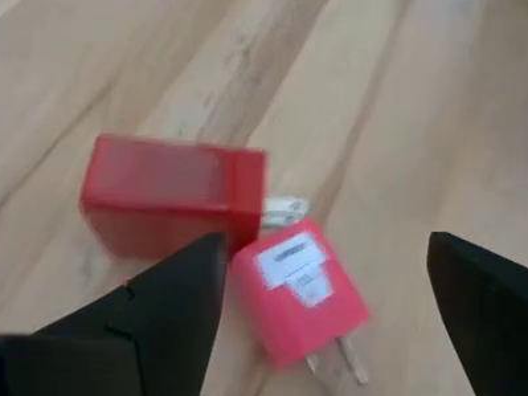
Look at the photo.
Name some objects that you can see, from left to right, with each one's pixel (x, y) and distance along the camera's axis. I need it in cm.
- red rectangular block: [140, 198]; 12.6 cm
- pink block with label: [298, 297]; 12.9 cm

